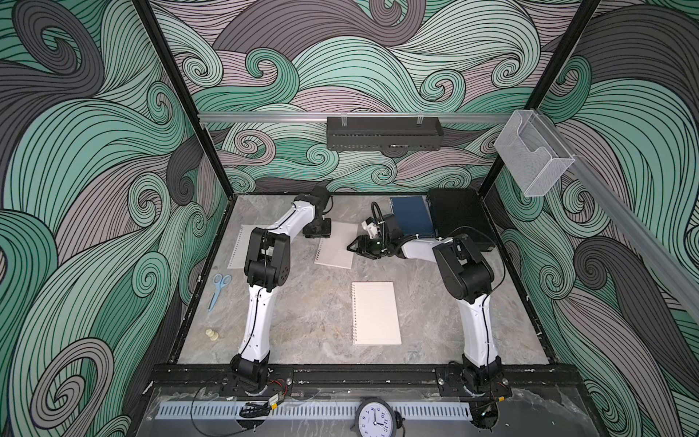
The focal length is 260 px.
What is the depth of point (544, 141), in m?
0.84
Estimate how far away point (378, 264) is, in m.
1.00
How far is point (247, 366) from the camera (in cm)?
64.6
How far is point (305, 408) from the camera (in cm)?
71.1
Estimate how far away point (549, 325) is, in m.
0.87
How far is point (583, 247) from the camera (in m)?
0.76
